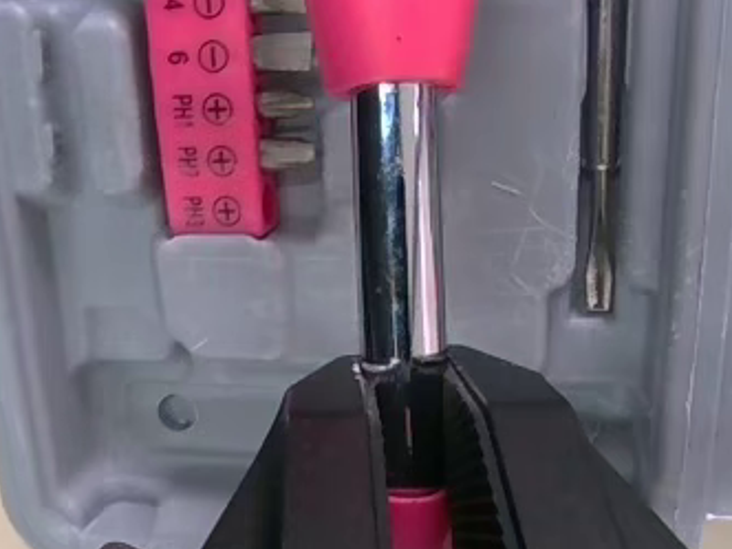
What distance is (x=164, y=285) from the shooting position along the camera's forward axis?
143 mm

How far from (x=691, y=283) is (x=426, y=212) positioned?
51mm

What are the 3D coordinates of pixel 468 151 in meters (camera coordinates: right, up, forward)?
(0.015, 0.018, 0.131)

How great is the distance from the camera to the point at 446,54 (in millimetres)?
97

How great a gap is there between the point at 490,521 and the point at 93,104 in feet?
0.32

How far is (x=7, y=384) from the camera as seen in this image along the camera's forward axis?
147mm

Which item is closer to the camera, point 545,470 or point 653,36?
point 545,470

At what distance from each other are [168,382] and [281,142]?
0.05 metres

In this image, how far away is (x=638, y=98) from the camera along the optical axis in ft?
0.41

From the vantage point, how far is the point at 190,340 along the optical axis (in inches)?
5.77

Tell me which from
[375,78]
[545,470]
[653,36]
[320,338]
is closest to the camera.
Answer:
[545,470]

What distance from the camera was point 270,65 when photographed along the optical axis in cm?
13.0

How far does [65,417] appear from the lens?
6.07 inches

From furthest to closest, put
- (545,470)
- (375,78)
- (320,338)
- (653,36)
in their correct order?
1. (320,338)
2. (653,36)
3. (375,78)
4. (545,470)

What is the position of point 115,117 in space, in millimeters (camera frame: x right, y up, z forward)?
(-40, 25, 137)

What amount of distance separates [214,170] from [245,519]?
2.96 inches

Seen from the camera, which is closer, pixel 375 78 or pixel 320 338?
pixel 375 78

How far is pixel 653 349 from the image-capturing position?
0.443 ft

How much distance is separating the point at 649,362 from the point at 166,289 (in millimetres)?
78

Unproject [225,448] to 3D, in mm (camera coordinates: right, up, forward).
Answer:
(-25, -32, 156)

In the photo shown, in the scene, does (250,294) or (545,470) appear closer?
(545,470)

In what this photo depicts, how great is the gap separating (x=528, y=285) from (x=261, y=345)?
4.4 centimetres

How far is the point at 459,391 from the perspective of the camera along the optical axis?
0.09m
